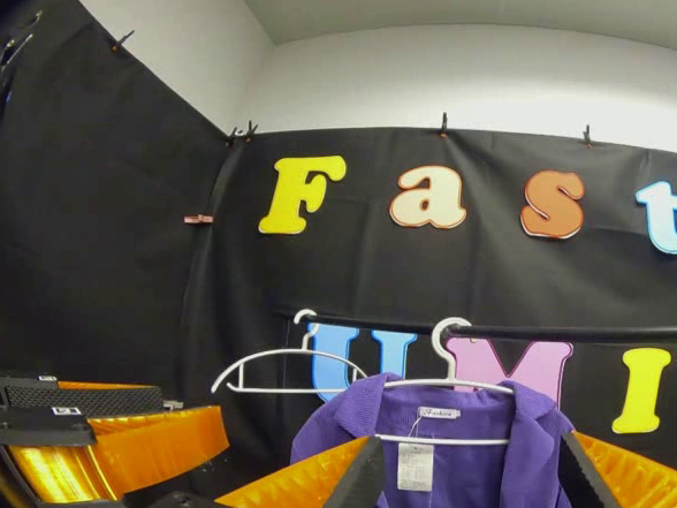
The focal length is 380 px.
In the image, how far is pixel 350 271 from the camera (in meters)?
1.08

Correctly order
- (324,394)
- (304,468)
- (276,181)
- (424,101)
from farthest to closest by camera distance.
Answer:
(424,101) > (276,181) > (324,394) > (304,468)

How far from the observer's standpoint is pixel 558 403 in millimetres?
740

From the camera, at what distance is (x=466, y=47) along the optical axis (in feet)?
5.54

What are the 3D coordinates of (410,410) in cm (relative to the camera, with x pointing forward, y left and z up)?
(45.0, -8.4, -23.8)

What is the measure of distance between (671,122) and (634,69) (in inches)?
19.19

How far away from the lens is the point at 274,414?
1.02 m

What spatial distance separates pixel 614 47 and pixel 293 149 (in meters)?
1.99

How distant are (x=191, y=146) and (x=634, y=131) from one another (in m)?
1.89

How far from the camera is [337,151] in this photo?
4.084ft

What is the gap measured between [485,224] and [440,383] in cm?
69.8

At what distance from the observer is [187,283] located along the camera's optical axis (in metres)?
1.22

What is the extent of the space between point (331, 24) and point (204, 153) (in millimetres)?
1465

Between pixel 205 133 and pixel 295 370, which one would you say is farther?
pixel 205 133

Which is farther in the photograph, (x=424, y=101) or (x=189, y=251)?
(x=424, y=101)

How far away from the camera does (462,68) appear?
1.63 m

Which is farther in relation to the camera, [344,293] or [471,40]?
[471,40]

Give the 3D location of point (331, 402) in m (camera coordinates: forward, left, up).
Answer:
(0.445, 0.021, -0.213)

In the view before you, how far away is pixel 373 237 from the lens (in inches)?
42.98

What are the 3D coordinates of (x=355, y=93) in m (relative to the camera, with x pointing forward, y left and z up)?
(1.752, -0.026, 0.926)

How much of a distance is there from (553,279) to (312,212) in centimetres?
76.9

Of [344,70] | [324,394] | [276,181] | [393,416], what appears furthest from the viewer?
[344,70]

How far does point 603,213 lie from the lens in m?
0.88
